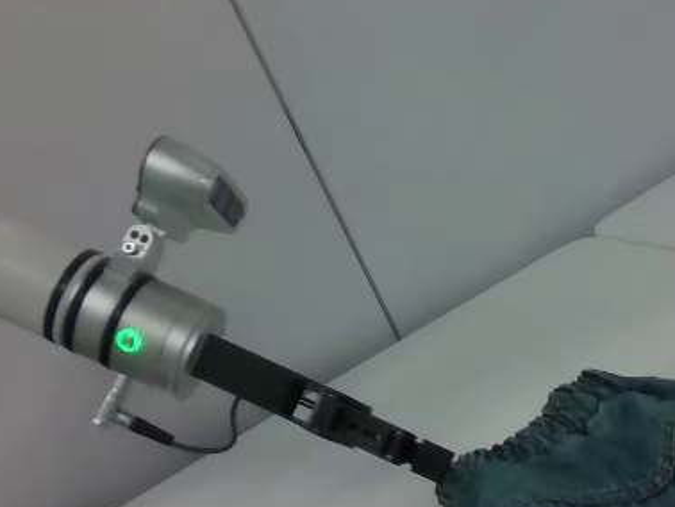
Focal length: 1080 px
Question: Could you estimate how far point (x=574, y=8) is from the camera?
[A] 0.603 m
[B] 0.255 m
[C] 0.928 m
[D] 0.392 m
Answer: C

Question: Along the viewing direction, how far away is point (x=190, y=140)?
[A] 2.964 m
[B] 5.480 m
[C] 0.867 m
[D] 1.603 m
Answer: C

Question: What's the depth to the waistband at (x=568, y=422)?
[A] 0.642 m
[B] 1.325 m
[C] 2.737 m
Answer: A

